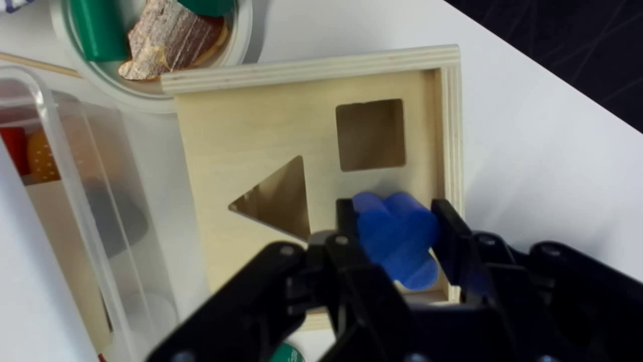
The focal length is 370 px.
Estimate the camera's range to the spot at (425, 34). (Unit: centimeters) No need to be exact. about 30 centimeters
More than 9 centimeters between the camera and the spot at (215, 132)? yes
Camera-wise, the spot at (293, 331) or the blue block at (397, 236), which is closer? the spot at (293, 331)
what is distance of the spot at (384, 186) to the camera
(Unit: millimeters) about 193 millimeters
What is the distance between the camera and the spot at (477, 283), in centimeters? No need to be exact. about 11 centimeters
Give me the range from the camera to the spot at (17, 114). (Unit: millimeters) about 269 millimeters
